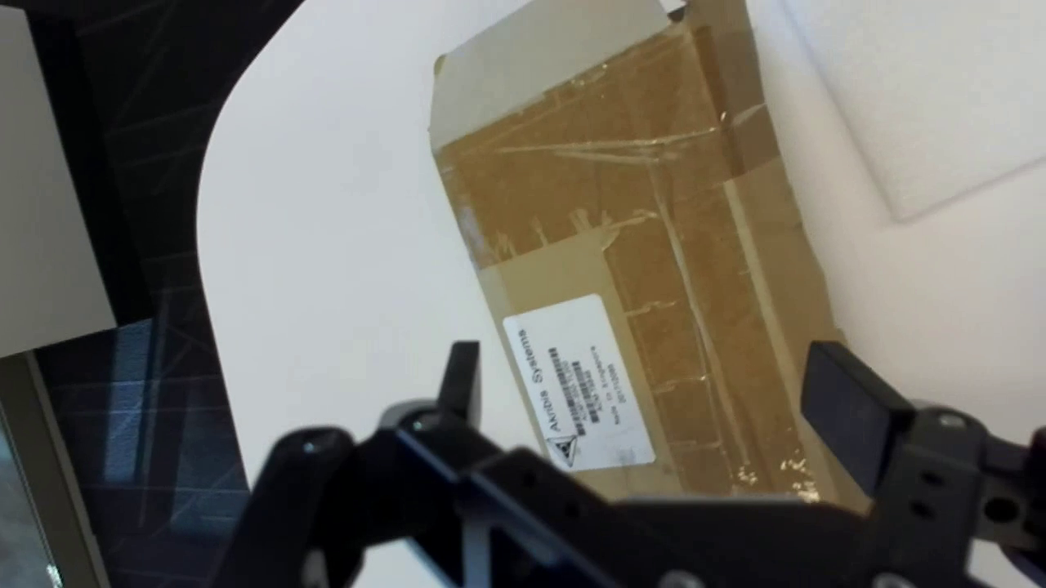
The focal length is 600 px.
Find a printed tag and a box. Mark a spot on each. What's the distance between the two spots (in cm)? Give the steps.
Printed tag: pixel (560, 336), depth: about 25.1 cm
Box: pixel (601, 131), depth: about 21.6 cm
Difference in the image plane: about 7.7 cm
Depth difference = 25.1 - 21.6 = 3.5 cm
Distance = sqrt(difference in the image plane^2 + depth difference^2) = sqrt(7.7^2 + 3.5^2) = 8.5 cm
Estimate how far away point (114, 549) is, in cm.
174.6
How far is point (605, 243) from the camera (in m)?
0.229
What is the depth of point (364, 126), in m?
0.320
